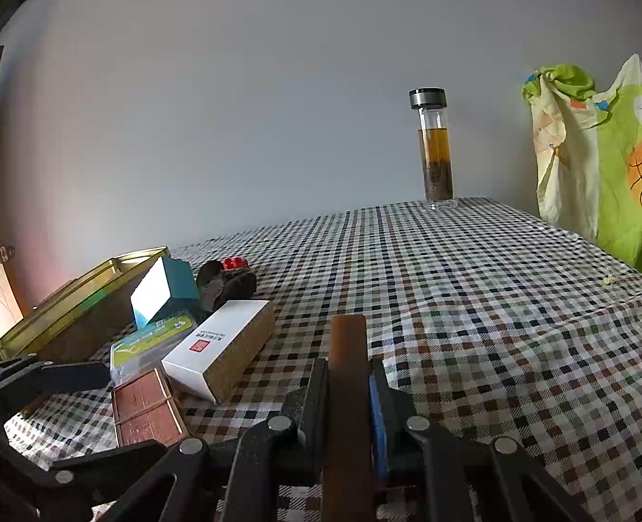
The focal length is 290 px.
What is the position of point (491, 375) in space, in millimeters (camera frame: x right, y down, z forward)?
(88, 57, 121)

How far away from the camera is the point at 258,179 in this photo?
547 millimetres

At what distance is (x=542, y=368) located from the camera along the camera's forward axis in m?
0.112

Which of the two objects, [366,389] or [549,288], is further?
[549,288]

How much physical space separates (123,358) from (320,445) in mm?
167

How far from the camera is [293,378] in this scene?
0.508 feet

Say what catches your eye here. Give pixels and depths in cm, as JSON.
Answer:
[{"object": "flat brown rectangular slab", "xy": [348, 420], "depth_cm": 8.9}, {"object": "checked tablecloth", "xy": [506, 344], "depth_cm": 14.0}]

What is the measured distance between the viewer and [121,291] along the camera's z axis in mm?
268

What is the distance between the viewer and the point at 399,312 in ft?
0.651

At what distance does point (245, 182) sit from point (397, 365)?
49.9 centimetres

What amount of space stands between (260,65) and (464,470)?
2.048 ft

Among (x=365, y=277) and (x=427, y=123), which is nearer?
(x=365, y=277)

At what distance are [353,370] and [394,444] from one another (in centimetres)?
4.0

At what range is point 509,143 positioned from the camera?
47.3cm

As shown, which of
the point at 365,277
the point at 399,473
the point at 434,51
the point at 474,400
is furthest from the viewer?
the point at 434,51

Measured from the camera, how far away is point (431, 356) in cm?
14.5

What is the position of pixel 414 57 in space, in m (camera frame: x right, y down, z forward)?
(0.168, -0.401, 0.438)

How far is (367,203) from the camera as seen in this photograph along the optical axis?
21.61 inches
